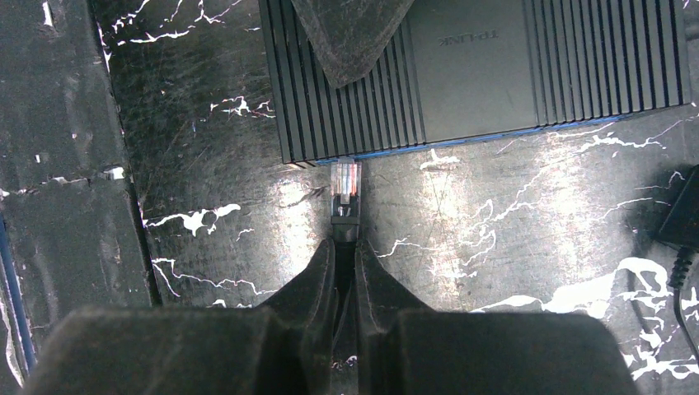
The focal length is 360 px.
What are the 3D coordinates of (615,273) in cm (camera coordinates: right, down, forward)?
(11.1, 3.0, 14.8)

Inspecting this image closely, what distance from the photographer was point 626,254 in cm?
14.8

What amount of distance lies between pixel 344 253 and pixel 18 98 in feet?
0.54

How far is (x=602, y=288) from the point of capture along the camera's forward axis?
0.489ft

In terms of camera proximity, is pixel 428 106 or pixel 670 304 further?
pixel 670 304

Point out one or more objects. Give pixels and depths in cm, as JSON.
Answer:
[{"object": "plug", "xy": [345, 177], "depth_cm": 13.6}, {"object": "switch", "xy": [494, 75], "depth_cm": 12.1}, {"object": "bench", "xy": [494, 214], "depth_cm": 15.0}]

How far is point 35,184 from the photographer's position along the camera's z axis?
0.16 meters

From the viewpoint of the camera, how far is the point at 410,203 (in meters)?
0.15

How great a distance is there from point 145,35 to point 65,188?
7.8 cm

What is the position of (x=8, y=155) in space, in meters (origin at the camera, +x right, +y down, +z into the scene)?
(-0.156, -0.021, 0.161)

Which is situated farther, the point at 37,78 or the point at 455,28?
the point at 37,78

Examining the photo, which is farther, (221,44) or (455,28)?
(221,44)

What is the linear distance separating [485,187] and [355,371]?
0.320 feet

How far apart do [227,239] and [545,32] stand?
0.15 m

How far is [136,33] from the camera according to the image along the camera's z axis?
153 millimetres

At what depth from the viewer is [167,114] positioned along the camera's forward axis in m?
0.15

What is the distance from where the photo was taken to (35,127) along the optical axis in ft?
0.53

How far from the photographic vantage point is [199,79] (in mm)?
153
